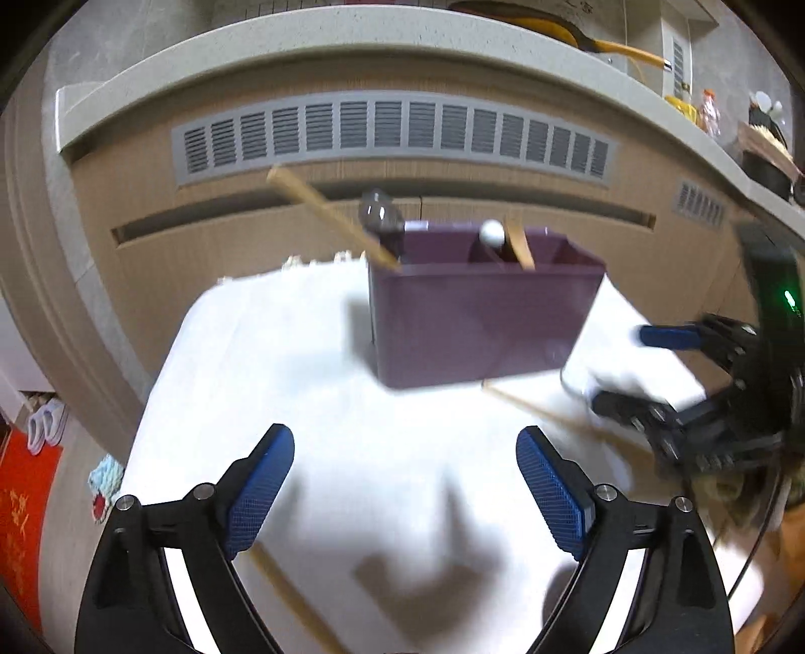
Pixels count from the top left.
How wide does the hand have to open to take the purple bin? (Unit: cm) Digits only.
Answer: 10.9
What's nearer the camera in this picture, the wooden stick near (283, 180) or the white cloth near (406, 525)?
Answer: wooden stick
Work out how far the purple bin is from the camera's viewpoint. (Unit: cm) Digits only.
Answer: 20.1
